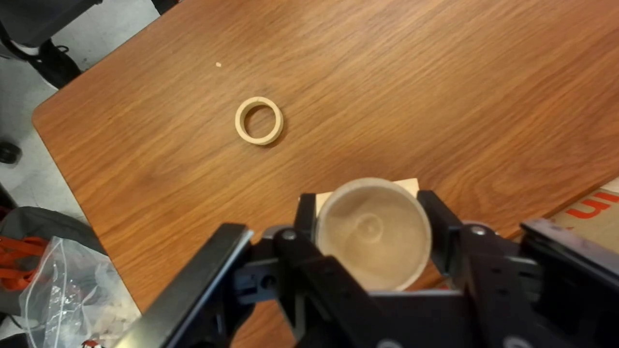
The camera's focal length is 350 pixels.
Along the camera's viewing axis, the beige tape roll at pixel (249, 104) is 12 inches out.
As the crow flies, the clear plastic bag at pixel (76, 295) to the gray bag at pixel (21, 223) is 13 inches.
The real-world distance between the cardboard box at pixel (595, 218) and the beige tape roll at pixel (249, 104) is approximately 11 inches.
